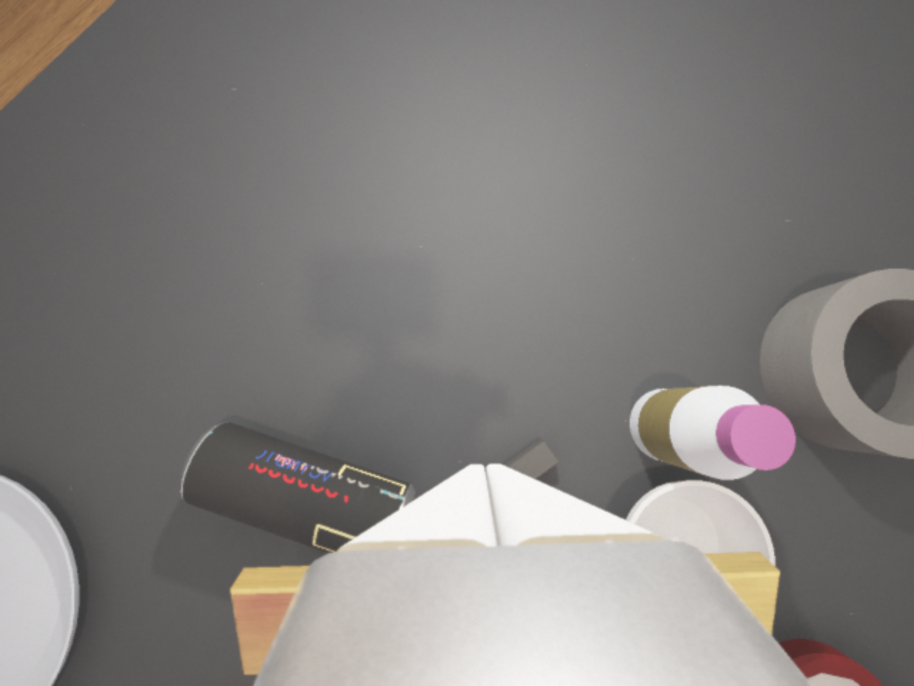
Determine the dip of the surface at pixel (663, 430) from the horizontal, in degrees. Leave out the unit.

90

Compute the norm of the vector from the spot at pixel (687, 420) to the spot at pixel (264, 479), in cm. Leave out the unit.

23.7

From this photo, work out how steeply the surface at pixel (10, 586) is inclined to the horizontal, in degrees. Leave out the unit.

0

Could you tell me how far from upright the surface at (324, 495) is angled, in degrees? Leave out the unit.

67

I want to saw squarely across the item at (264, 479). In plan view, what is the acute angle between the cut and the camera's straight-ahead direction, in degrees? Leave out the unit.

18

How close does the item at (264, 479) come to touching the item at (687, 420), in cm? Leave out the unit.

15.0

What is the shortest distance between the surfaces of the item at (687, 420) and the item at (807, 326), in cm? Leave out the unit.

5.0

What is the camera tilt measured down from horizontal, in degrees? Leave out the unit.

83

